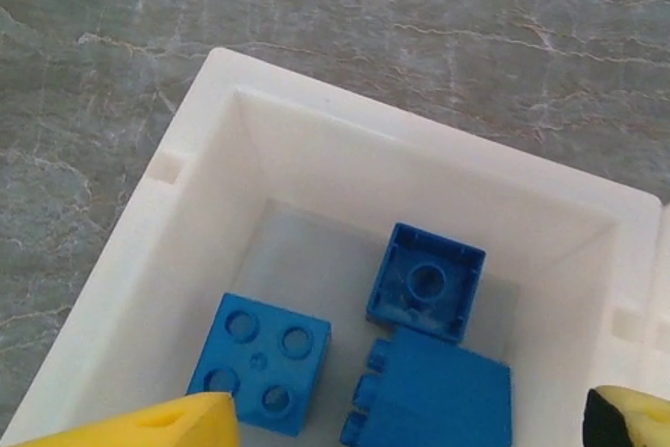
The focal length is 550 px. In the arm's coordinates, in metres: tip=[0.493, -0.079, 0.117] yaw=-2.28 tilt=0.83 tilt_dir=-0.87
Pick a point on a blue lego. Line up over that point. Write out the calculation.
Blue lego: at (426, 433)
Spot straight below the gripper: (369, 419)
Offset right in the image ≈ 0.016 m
Offset up in the image ≈ -0.003 m
Image right, in the arm's axes = (cos(yaw), sin(yaw)) = (cos(-2.28), sin(-2.28)) = (-0.651, -0.759)
Image up, in the arm's axes = (-sin(yaw), cos(yaw)) = (0.759, -0.651)
Move = offset right × image right + offset up × image up = 0.016 × (-0.651, -0.759) + (-0.003) × (0.759, -0.651) = (-0.013, -0.010) m
Goal = tip + move = (0.493, -0.079) + (-0.013, -0.010) = (0.480, -0.089) m
Length of the move = √((-0.013)² + (-0.010)²) = 0.016 m
Lined up before moving (within 0.02 m)? 0.016 < 0.02, so yes
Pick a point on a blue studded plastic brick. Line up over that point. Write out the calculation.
Blue studded plastic brick: at (263, 352)
Spot straight below the gripper: (369, 419)
Offset right in the image ≈ -0.030 m
Offset up in the image ≈ 0.018 m
Image right, in the arm's axes = (cos(yaw), sin(yaw)) = (cos(-2.28), sin(-2.28)) = (-0.651, -0.759)
Image up, in the arm's axes = (-sin(yaw), cos(yaw)) = (0.759, -0.651)
Move = offset right × image right + offset up × image up = -0.030 × (-0.651, -0.759) + 0.018 × (0.759, -0.651) = (0.033, 0.011) m
Goal = tip + move = (0.493, -0.079) + (0.033, 0.011) = (0.526, -0.068) m
Length of the move = √(0.033² + 0.011²) = 0.035 m
Lined up before moving (within 0.02 m)? 0.035 ≥ 0.02, so no
